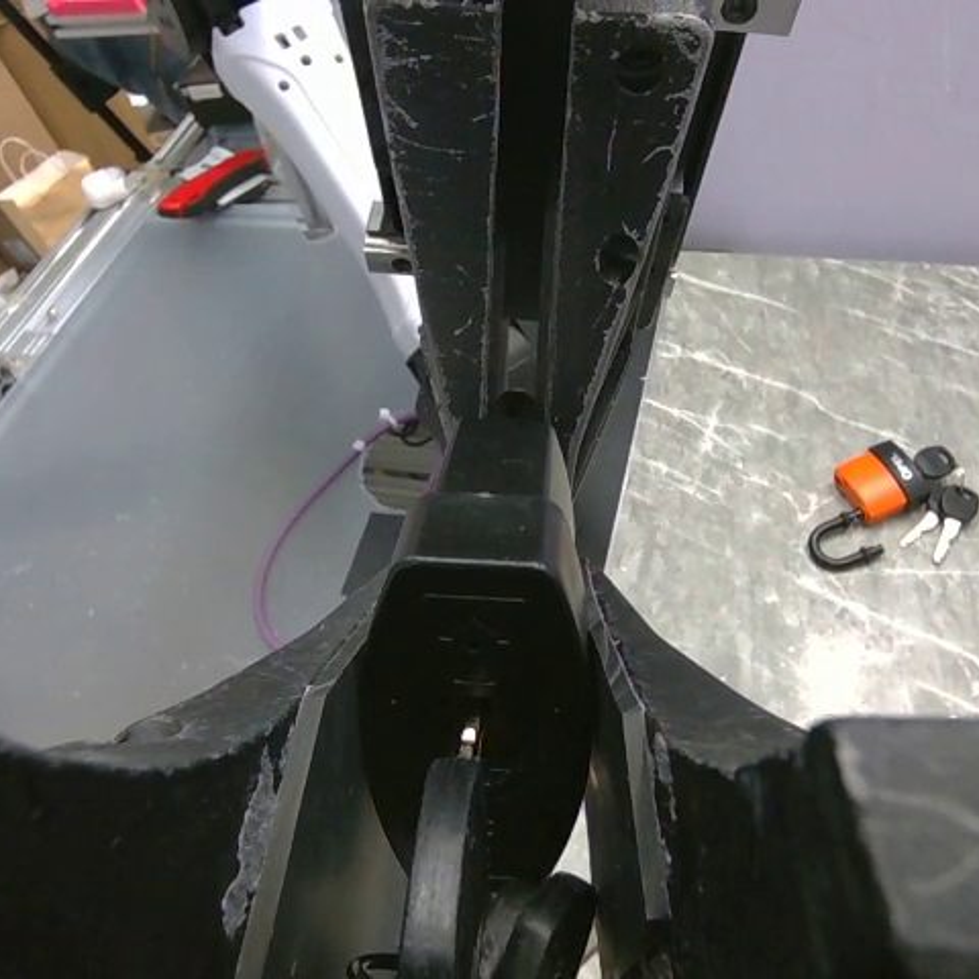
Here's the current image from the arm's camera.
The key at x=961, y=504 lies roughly 44.7 centimeters from the fingertips.
